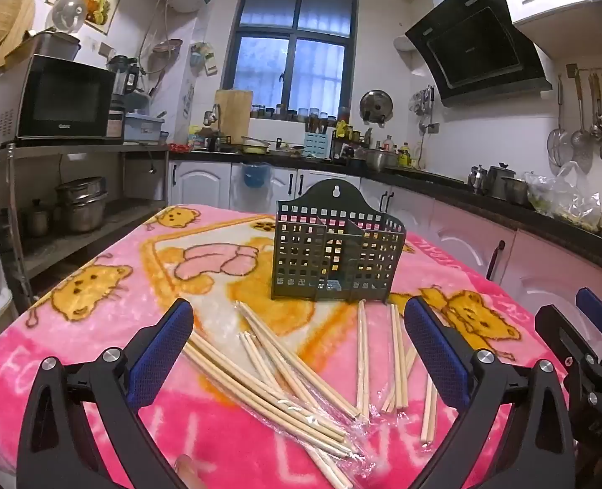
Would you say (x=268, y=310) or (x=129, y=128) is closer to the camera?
(x=268, y=310)

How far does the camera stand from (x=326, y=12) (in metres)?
1.727

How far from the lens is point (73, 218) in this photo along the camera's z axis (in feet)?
2.296

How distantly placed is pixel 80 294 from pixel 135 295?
3.38 inches

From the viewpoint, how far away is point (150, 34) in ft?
3.705

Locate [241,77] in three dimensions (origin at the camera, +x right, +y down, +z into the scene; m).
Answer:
(-0.520, -1.483, 1.897)

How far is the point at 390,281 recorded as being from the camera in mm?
351

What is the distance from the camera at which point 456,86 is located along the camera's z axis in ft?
3.705

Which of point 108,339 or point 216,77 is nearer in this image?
point 108,339

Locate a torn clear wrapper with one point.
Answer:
(337, 422)

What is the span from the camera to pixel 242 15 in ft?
5.473

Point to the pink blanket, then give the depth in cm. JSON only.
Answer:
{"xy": [89, 332], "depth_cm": 19.6}

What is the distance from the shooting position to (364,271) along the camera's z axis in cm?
34.1

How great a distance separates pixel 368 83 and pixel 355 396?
7.598ft

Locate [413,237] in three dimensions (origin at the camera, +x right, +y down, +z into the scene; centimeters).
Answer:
(35.5, -2.0, 75.9)

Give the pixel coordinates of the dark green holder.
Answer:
[337,251]

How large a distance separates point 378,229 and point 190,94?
205.3cm

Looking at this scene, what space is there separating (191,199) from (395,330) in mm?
1530

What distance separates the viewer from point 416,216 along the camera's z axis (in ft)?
3.033

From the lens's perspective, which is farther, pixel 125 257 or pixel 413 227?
pixel 413 227

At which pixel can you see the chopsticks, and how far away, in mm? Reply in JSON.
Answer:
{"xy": [278, 368], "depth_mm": 217}
